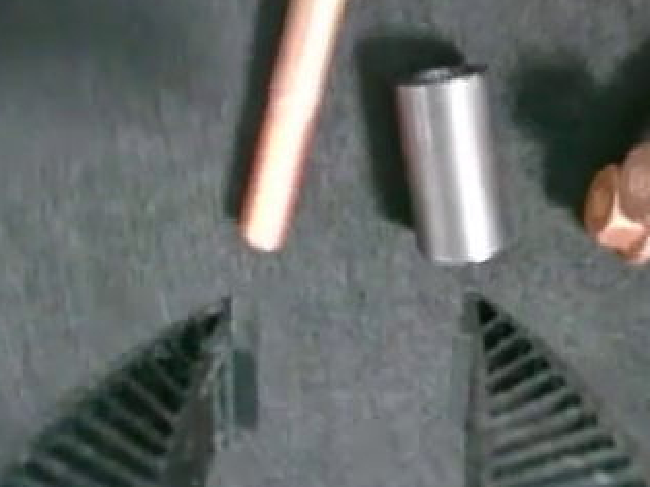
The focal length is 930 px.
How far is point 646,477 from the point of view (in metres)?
0.094

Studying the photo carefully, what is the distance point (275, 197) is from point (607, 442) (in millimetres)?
94

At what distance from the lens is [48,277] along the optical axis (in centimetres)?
18.7

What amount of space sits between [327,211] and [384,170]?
0.014m

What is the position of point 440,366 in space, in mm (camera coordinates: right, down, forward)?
(24, 25, 194)

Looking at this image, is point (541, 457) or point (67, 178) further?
point (67, 178)

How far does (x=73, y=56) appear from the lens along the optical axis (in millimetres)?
173

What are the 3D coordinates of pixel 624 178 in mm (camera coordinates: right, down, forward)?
(56, -12, 174)

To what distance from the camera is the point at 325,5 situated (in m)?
0.166

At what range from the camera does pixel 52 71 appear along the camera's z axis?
0.174m

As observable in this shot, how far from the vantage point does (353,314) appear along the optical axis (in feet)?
0.624

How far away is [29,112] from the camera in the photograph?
0.176m

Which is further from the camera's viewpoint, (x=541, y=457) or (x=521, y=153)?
(x=521, y=153)

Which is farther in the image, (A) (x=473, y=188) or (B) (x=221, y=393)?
(A) (x=473, y=188)

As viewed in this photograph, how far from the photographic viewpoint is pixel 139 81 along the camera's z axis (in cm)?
17.4

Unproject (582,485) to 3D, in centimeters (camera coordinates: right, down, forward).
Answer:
(2.6, 2.4, 9.3)

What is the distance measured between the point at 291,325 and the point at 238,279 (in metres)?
0.014

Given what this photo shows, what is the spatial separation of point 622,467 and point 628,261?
0.098 m

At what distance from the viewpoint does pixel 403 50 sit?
0.175 meters

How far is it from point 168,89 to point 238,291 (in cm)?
4.3

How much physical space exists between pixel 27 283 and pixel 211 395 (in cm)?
9.0
